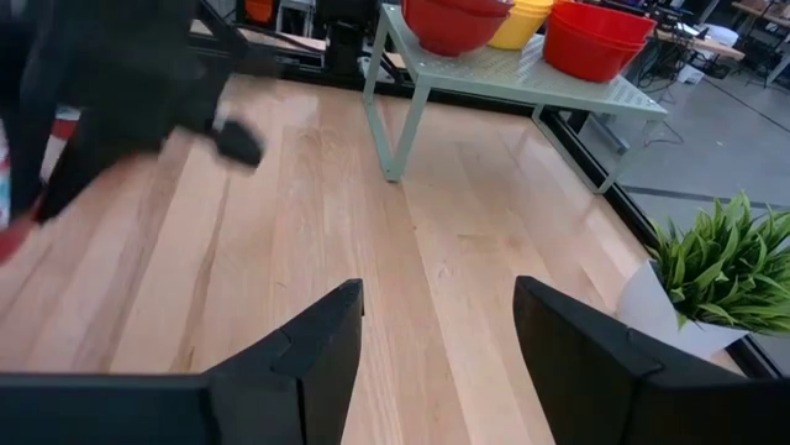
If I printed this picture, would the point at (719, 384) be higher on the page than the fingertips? no
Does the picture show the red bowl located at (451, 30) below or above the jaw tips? above
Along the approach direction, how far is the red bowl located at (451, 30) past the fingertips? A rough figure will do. 34 cm
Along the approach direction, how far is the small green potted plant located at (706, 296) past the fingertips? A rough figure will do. 16 cm
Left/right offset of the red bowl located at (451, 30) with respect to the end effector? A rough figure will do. right 4 cm
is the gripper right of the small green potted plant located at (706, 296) no
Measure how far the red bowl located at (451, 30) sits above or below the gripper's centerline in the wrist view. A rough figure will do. up 10 cm
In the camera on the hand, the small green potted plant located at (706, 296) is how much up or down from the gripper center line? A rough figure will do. down 10 cm
